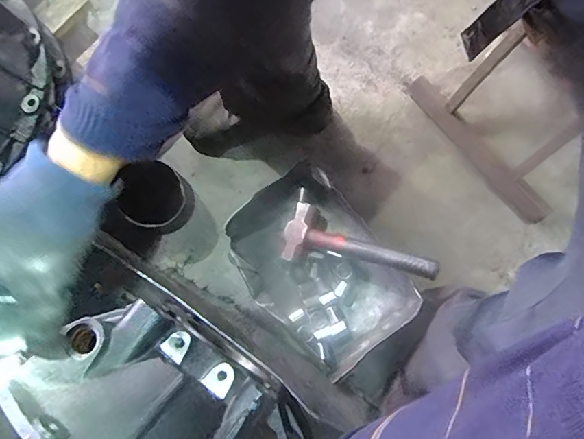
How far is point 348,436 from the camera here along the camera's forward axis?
22.6 cm

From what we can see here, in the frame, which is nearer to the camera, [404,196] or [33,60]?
[33,60]

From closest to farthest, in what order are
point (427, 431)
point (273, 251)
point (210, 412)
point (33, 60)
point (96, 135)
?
point (427, 431), point (96, 135), point (210, 412), point (33, 60), point (273, 251)

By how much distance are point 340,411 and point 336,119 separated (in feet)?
1.590

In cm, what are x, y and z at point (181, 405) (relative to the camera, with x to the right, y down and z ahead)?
(-9.5, 15.9, 36.8)

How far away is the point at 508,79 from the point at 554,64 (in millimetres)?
78

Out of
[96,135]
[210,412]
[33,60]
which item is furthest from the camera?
[33,60]

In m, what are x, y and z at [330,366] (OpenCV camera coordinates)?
(0.059, 0.225, 0.659)

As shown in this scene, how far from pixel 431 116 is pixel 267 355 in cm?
48.8

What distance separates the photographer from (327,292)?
690 mm

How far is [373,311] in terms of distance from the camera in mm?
686

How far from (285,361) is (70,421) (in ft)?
1.248

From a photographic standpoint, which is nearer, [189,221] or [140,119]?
[140,119]

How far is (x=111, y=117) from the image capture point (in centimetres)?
27.5

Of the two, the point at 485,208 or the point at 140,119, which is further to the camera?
the point at 485,208

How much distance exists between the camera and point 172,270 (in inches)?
28.53

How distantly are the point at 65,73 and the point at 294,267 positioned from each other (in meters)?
0.463

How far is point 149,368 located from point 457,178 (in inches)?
22.74

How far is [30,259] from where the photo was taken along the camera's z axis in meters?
0.259

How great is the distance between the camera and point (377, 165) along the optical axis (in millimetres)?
745

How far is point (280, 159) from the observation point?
762 millimetres

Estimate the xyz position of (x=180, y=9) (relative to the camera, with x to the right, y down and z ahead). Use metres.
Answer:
(-0.071, -0.133, 0.272)

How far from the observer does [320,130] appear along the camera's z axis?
2.499 ft
